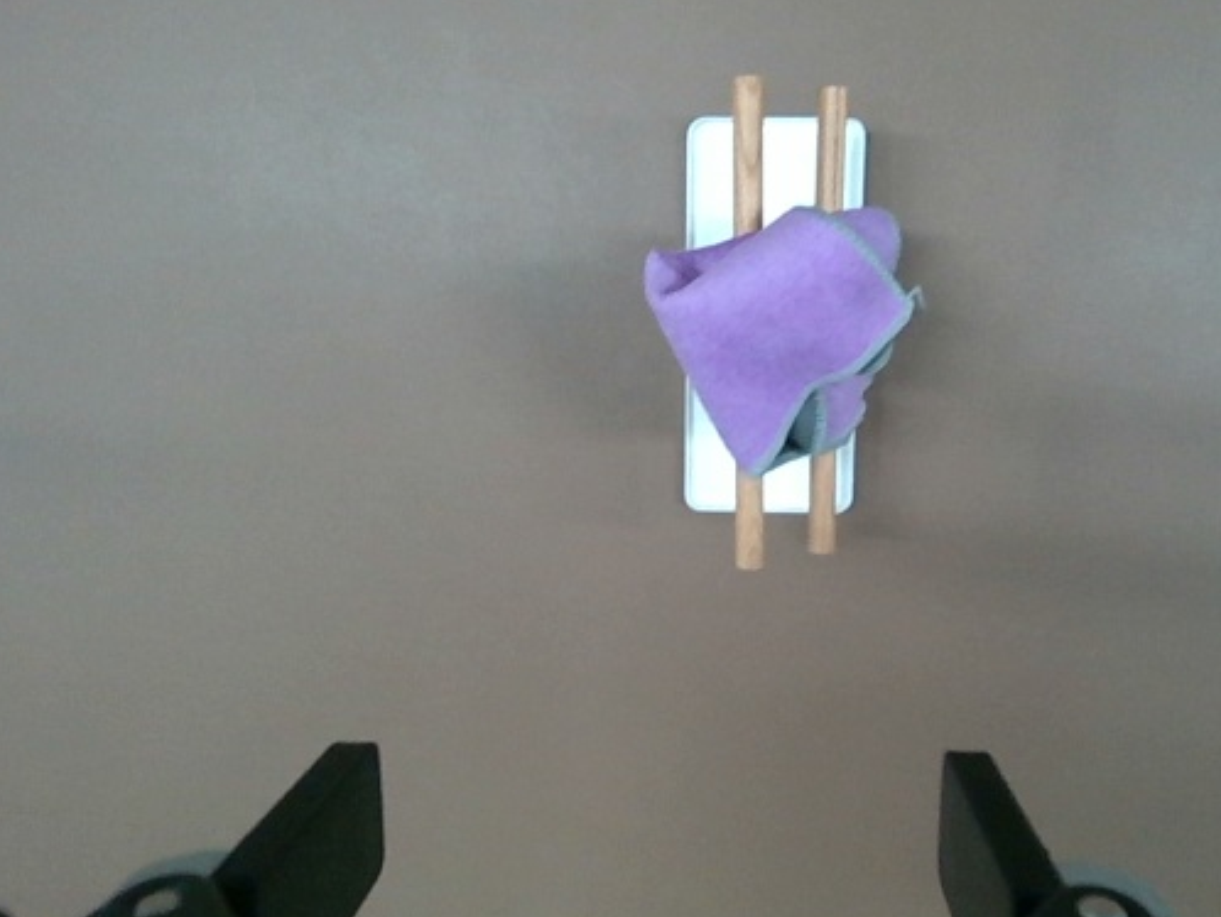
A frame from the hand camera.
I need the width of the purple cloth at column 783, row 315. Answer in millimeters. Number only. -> 112
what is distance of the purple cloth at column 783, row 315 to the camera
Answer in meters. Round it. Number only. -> 0.42
